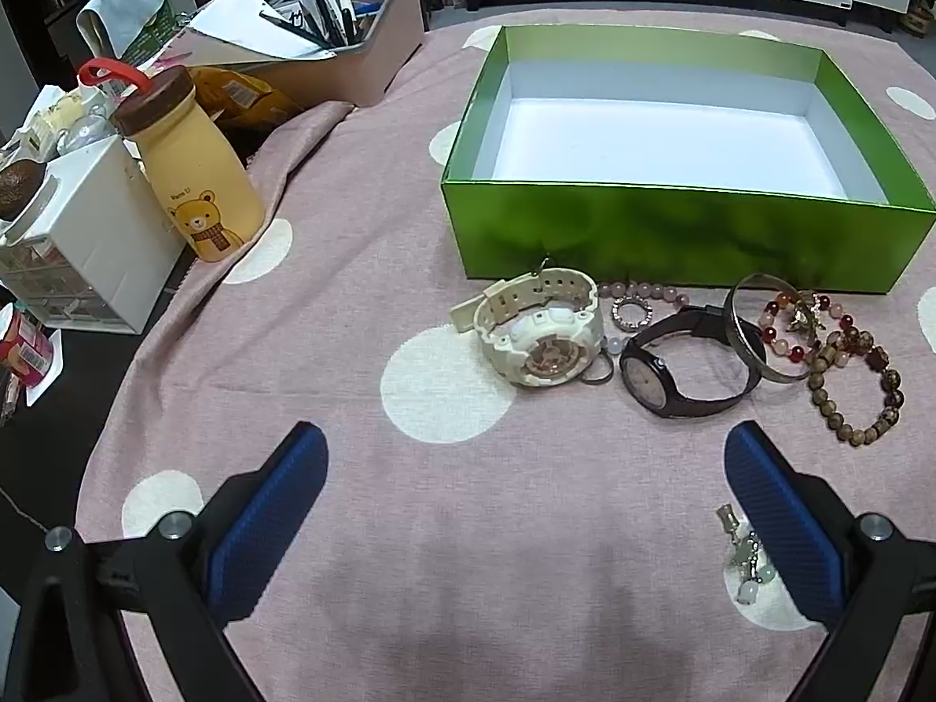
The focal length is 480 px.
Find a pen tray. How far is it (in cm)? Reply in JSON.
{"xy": [335, 48], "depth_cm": 38.2}
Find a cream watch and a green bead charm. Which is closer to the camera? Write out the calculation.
Cream watch: at (541, 331), depth ≈ 21.2 cm
Green bead charm: at (744, 555), depth ≈ 17.5 cm
Depths: 17.5 < 21.2
Closer to the camera: green bead charm
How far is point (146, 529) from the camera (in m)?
0.188
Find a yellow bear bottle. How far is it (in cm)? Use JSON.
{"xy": [189, 166], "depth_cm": 26.2}
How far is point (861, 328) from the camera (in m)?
0.239
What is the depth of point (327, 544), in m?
0.191
